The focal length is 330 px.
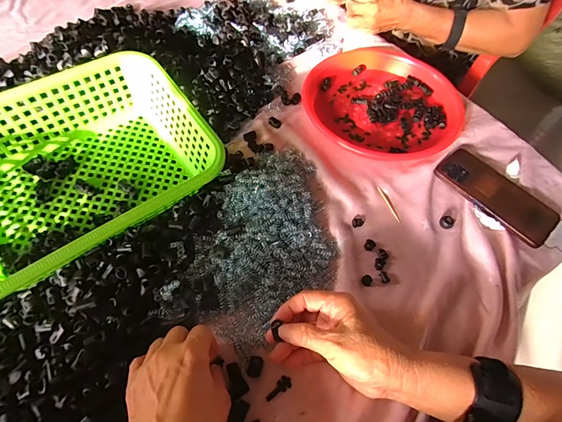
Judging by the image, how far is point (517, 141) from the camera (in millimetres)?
524

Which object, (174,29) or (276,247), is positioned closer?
(276,247)

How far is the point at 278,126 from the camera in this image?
0.53 meters

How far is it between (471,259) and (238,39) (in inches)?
20.48

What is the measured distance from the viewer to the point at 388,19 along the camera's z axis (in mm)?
642

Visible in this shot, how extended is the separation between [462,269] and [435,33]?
0.49 meters

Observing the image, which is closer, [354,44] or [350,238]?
[350,238]

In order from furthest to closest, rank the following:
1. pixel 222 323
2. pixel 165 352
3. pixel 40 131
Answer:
1. pixel 40 131
2. pixel 222 323
3. pixel 165 352

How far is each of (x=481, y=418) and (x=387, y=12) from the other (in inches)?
25.94

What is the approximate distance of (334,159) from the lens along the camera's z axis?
49.9 centimetres

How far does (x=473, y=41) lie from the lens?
2.121 feet

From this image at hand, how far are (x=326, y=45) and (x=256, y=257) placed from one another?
0.48 m

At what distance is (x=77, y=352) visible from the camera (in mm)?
312

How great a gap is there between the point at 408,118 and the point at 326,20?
31.3cm

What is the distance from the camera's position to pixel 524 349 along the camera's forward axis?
875 millimetres

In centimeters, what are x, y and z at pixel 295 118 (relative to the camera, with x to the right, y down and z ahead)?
(2.3, -15.2, 53.7)

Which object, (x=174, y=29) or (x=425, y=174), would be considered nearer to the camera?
(x=425, y=174)

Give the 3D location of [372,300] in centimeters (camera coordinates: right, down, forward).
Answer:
(10.9, 10.6, 39.0)

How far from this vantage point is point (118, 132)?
46.4cm

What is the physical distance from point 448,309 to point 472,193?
0.569 ft

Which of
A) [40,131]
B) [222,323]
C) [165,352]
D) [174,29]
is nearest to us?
[165,352]

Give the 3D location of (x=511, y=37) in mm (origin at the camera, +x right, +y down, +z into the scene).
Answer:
(435, -328, 621)

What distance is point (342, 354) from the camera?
0.29 metres
